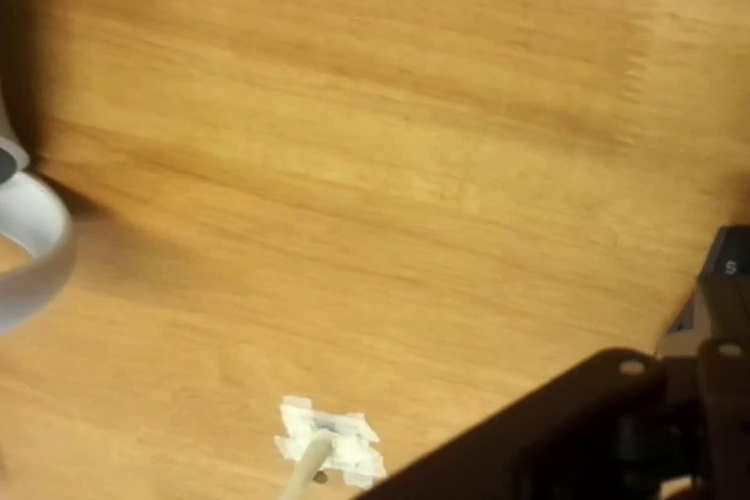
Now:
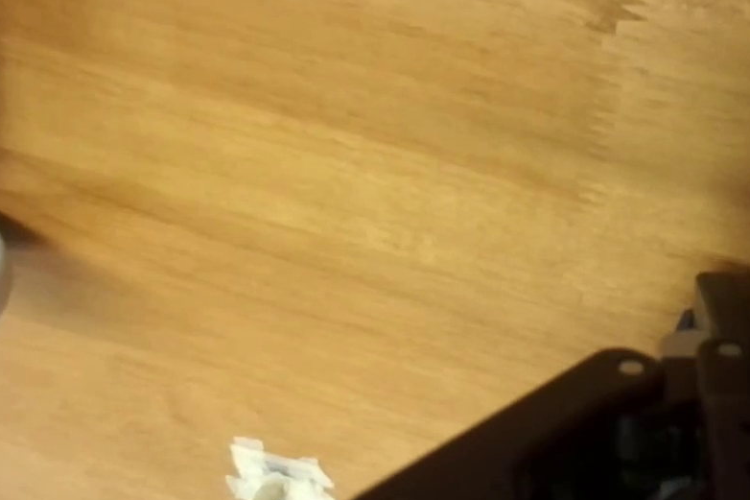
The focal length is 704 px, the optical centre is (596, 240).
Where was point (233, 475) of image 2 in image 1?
[282, 435]
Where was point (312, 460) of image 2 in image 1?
[358, 415]
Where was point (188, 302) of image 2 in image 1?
[241, 263]
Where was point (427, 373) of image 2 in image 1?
[470, 321]
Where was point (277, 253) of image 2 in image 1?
[328, 210]
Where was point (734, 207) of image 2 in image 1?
out of view
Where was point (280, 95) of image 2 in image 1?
[333, 56]
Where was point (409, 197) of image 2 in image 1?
[454, 148]
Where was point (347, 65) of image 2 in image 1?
[397, 24]
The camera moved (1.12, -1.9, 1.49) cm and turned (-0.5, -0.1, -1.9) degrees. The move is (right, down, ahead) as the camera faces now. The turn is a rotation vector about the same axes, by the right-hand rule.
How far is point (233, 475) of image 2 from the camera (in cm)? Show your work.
Same point in image 1: (282, 435)
Lens distortion: small
Corrected for the turn = (282, 435) rotated by (0.5, 0.1, 1.9) degrees = (278, 418)
Disparity in y = 418 - 475 = -57 px
Pixels from centre = 418 - 240 = 178 px
Depth = (focal length * move down - pixels from centre * move ahead) / disparity = (704 * (-1.9) - 178 * 1.49) / (-57) = (-1337.6 - 265.22) / (-57) = -1602.82 / (-57) = 28.1 cm
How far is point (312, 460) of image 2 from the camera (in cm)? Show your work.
Same point in image 1: (358, 415)
Lens distortion: small
Corrected for the turn = (358, 415) rotated by (0.5, 0.1, 1.9) degrees = (354, 400)
Disparity in y = 400 - 460 = -60 px
Pixels from centre = 400 - 240 = 160 px
Depth = (focal length * move down - pixels from centre * move ahead) / disparity = (704 * (-1.9) - 160 * 1.49) / (-60) = (-1337.6 - 238.4) / (-60) = -1576 / (-60) = 26.3 cm
